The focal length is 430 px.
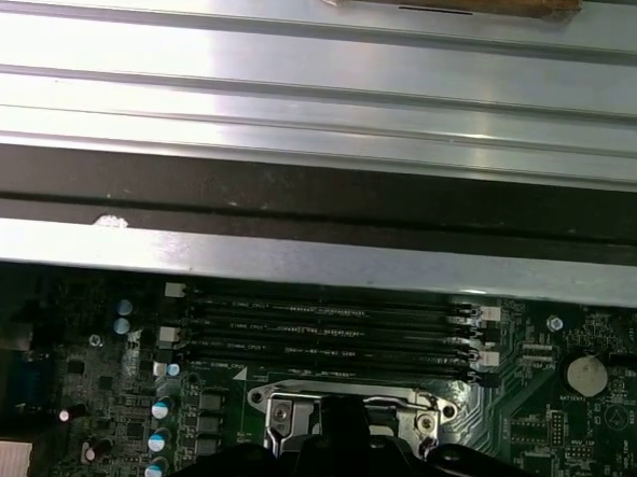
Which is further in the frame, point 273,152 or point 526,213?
point 273,152

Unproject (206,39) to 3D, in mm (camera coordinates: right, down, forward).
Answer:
(-66, -118, 253)

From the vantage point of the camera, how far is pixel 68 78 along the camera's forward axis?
0.814ft

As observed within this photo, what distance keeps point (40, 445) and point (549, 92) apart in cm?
32.2

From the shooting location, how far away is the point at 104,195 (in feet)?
0.216

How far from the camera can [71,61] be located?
0.816 ft

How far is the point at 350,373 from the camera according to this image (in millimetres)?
208

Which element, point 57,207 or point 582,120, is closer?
point 57,207

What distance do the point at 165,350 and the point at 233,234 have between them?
0.146 m

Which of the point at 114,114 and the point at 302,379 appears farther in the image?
the point at 114,114

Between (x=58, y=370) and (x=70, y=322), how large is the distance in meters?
0.024

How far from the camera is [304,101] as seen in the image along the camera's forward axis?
25.1 cm

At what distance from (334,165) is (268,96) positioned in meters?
0.056

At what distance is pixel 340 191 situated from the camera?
0.067 m

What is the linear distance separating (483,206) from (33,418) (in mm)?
224

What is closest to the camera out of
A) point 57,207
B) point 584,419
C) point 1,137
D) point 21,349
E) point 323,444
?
point 57,207

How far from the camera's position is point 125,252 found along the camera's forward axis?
0.217 feet

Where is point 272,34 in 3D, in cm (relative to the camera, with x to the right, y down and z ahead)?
(-2.7, -12.1, 25.4)

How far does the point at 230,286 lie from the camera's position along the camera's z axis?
0.208 m

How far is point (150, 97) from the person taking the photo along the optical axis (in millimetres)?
248

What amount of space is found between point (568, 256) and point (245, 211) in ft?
0.168

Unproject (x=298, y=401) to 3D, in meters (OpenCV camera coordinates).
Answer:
(-0.010, 0.078, 0.202)

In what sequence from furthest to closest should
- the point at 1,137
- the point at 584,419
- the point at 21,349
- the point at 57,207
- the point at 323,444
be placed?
the point at 1,137
the point at 584,419
the point at 21,349
the point at 323,444
the point at 57,207
